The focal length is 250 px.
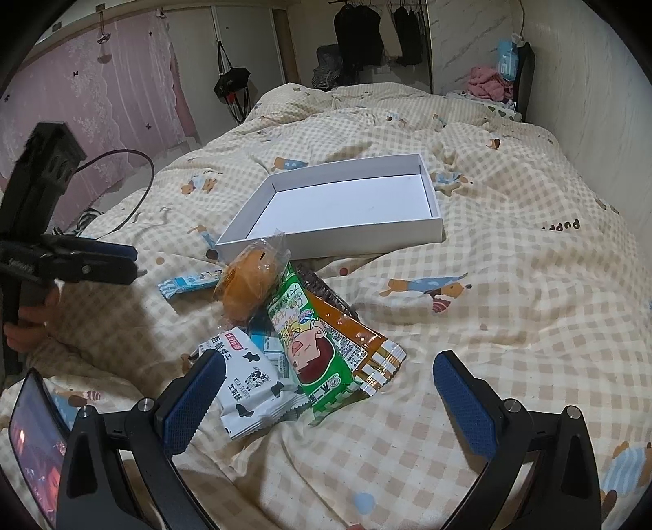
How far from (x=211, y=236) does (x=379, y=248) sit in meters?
0.222

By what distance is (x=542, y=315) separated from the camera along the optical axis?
112 mm

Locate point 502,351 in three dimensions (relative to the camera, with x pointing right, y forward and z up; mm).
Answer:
(97, 112, -40)

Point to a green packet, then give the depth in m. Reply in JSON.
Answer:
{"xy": [310, 338], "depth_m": 0.176}

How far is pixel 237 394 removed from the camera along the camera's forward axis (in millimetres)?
159

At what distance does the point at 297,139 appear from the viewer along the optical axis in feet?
1.491

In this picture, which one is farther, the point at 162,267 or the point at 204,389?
the point at 162,267

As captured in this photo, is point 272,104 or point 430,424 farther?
point 272,104

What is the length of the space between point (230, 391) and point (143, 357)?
84 mm

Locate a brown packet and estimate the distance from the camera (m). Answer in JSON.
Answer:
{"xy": [358, 330], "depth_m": 0.170}

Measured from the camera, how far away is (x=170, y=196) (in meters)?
0.386

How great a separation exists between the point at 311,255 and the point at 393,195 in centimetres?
15.6

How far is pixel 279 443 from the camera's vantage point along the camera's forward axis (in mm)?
120

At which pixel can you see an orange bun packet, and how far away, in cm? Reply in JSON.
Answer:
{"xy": [249, 281], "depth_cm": 20.6}

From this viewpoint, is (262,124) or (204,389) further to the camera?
(262,124)

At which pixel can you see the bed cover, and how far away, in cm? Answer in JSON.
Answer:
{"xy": [509, 285], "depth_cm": 13.0}

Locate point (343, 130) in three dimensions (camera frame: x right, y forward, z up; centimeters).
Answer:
(3.2, 47.1, 32.0)

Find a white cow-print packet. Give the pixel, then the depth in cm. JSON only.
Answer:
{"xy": [249, 383], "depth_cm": 16.7}

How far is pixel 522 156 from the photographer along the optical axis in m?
0.283

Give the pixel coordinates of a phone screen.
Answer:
(37,440)

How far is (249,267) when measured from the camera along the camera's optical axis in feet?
0.680

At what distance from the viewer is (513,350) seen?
0.107 metres

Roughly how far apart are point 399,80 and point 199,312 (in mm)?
2736
